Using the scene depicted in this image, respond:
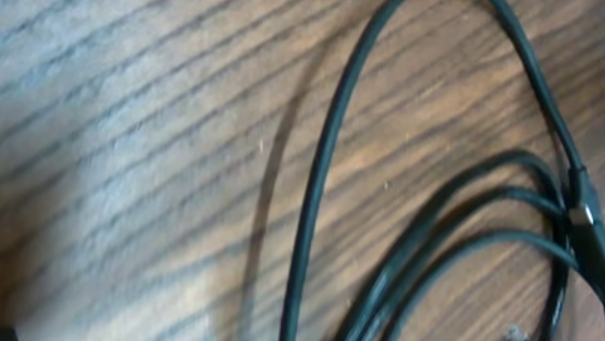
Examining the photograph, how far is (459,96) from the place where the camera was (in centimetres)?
17.3

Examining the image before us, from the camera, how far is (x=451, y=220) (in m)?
0.173

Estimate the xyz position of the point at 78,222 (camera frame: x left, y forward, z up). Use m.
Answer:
(0.050, 0.104, -0.012)

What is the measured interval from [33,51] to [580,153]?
0.697 feet

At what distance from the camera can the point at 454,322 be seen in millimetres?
176

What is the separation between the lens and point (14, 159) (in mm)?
97

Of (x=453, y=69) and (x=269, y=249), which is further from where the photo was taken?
(x=453, y=69)

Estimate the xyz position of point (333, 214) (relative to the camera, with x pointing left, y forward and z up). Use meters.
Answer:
(-0.009, 0.144, -0.013)

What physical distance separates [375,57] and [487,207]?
0.242ft

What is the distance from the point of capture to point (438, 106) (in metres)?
0.168

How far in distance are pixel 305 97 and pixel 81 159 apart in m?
0.062

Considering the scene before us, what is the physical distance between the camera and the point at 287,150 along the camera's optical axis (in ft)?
0.442

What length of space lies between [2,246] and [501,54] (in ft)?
0.565

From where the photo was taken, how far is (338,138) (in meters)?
0.144

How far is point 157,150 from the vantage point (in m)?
0.114

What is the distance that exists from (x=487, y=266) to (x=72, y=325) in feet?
0.475

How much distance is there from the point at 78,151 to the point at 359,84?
8.3cm

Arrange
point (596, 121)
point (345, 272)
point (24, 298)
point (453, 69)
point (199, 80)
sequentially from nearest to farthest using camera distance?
1. point (24, 298)
2. point (199, 80)
3. point (345, 272)
4. point (453, 69)
5. point (596, 121)

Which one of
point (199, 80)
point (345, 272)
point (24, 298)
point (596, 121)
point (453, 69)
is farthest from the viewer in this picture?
point (596, 121)

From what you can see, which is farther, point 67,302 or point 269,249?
point 269,249

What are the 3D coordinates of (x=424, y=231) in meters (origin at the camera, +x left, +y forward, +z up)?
(-0.040, 0.165, -0.020)

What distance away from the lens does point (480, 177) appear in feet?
0.592

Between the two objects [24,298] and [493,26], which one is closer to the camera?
[24,298]
